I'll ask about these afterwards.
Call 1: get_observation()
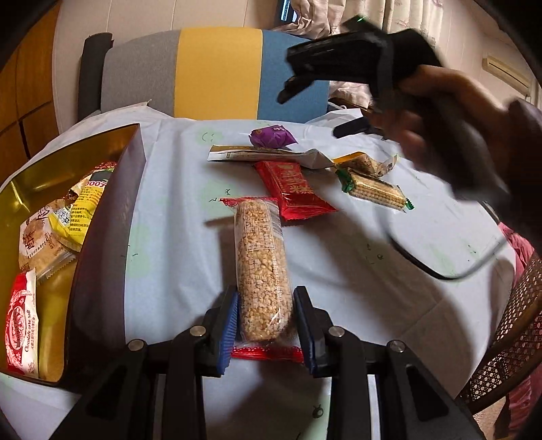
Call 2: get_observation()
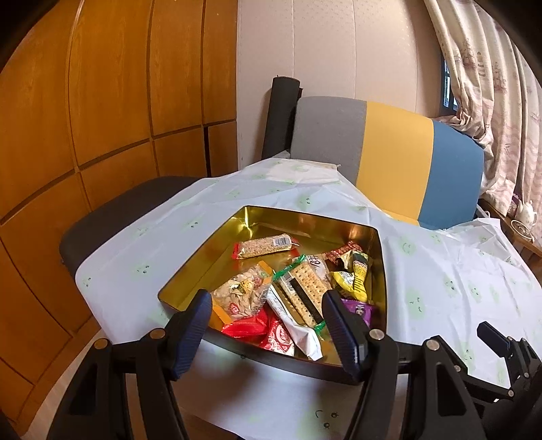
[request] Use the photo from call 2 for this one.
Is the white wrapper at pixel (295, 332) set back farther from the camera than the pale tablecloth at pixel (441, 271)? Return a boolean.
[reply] false
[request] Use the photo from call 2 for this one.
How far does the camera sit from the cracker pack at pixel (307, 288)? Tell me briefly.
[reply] 10.4 inches, roughly.
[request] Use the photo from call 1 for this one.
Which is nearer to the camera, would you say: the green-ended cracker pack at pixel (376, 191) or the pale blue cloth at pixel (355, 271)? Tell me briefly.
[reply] Closer: the pale blue cloth
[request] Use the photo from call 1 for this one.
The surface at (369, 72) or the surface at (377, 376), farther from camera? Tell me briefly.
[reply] The more distant is the surface at (369, 72).
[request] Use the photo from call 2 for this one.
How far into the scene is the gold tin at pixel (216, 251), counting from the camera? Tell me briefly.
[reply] Maybe 14.4 inches.
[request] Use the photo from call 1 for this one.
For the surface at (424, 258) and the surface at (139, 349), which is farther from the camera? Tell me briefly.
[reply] The farther one is the surface at (424, 258).
